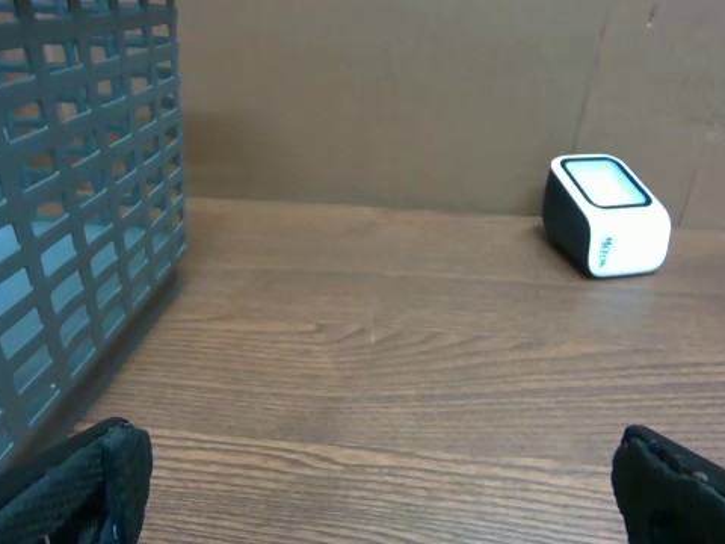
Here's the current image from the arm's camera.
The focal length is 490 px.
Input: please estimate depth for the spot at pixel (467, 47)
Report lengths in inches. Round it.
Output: The depth is 21 in.
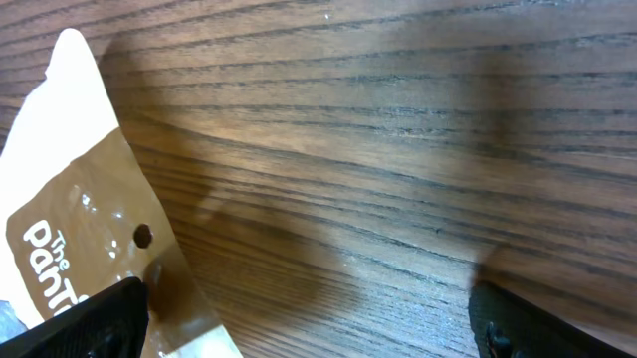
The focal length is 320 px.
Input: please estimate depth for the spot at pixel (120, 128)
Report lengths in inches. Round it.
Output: The depth is 6 in.
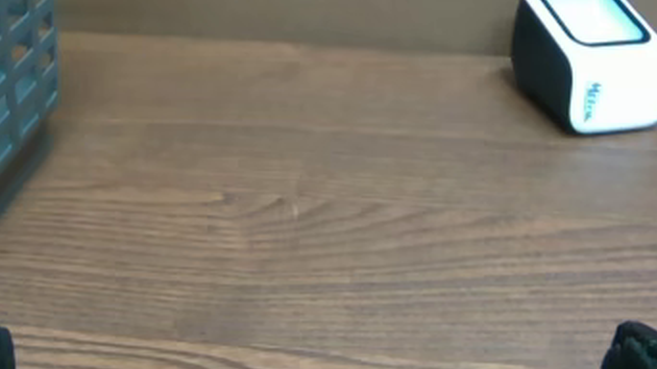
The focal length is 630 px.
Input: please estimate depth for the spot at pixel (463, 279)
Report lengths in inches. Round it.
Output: The depth is 14 in.
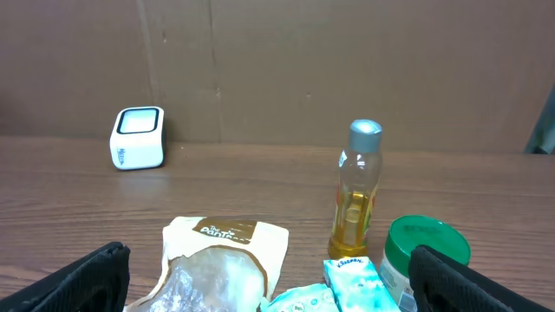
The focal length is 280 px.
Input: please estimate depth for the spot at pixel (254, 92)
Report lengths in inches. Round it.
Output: The depth is 23 in.
